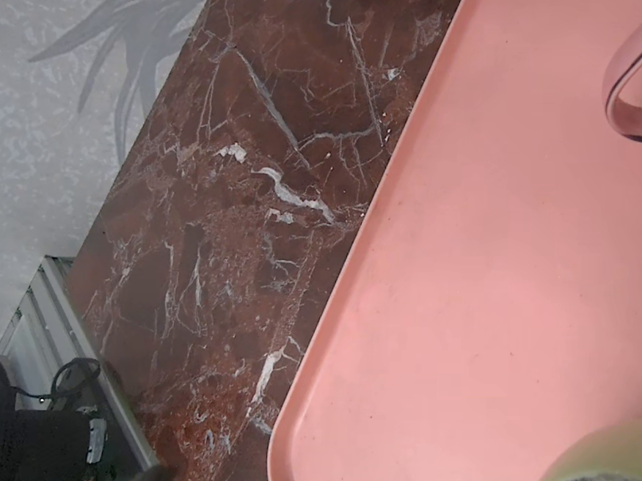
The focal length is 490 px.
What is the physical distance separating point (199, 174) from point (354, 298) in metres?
0.260

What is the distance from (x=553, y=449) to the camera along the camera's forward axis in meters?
0.224

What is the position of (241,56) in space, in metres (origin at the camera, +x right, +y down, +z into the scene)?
(-0.080, -0.186, 0.546)

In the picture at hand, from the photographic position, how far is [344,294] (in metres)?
0.340

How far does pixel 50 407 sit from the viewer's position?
583 mm

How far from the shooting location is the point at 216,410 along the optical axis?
16.25 inches

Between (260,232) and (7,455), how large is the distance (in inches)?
9.51

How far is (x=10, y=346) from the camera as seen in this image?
73.5 cm

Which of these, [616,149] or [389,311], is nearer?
[616,149]

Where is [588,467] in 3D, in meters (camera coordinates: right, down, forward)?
(0.072, 0.058, 0.126)

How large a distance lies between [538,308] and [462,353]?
50mm

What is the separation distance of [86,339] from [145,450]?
7.29 inches

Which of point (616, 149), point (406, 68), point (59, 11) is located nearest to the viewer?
point (616, 149)

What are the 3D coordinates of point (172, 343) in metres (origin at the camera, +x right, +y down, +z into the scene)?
(-0.125, 0.084, 0.482)

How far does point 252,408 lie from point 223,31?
40.1cm

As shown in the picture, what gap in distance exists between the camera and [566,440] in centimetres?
22.0

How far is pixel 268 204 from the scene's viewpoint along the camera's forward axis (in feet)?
1.439

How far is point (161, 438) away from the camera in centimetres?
45.3

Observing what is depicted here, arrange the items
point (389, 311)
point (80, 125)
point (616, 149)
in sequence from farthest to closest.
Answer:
point (80, 125) → point (389, 311) → point (616, 149)

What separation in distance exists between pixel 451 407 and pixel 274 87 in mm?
330

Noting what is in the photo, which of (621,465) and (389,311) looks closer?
(621,465)

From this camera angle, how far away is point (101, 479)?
48.1 centimetres

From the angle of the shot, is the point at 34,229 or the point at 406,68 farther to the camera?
the point at 34,229
